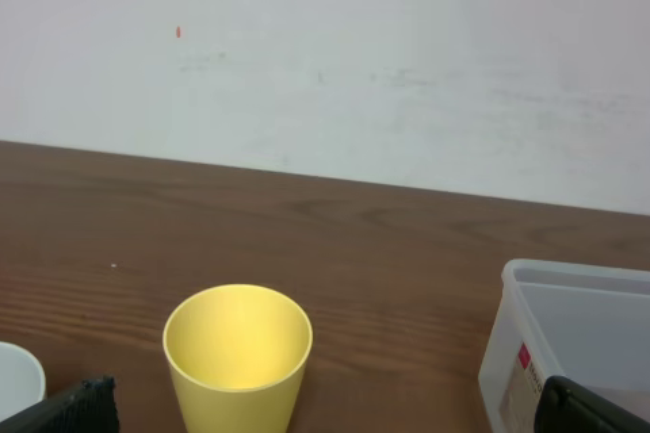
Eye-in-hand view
Estimate the left/right move needed to align the gripper with the yellow cup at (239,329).
Answer: The lateral shift required before the jaws line up with the yellow cup is 4.8 centimetres left.
Going 6 centimetres along the direction the fingers point: short of the yellow cup still? Write 1 for yes and 0 for no.
Answer: 1
